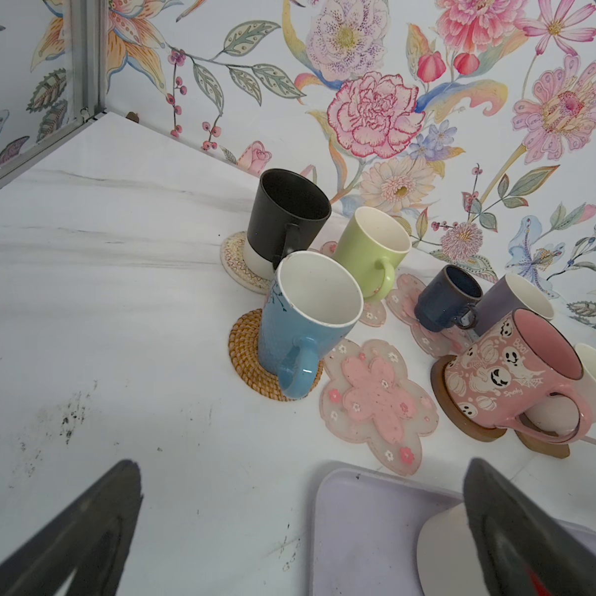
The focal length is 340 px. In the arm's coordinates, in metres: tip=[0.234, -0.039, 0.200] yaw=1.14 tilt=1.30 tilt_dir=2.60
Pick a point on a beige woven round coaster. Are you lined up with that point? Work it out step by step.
Beige woven round coaster: pixel (239, 260)
Where the gripper would land if it went straight down: (185, 588)
Offset right in the image ≈ -0.008 m, ignoring height (the point only appears right of the landing spot because of the viewpoint)
Offset up in the image ≈ 0.299 m
Image right, in the arm's axes = (cos(yaw), sin(yaw)) = (cos(1.14), sin(1.14)) = (0.418, 0.909)
Image up, in the arm's axes = (-sin(yaw), cos(yaw)) = (-0.909, 0.418)
Move = offset right * image right + offset up * image up = -0.008 * (0.418, 0.909) + 0.299 * (-0.909, 0.418) = (-0.275, 0.118) m
Goal = tip + move = (0.234, -0.039) + (-0.275, 0.118) = (-0.041, 0.079) m
Distance to move = sqrt((-0.275)^2 + 0.118^2) = 0.299 m
Lined up (within 0.02 m)? 0.299 >= 0.02, so no
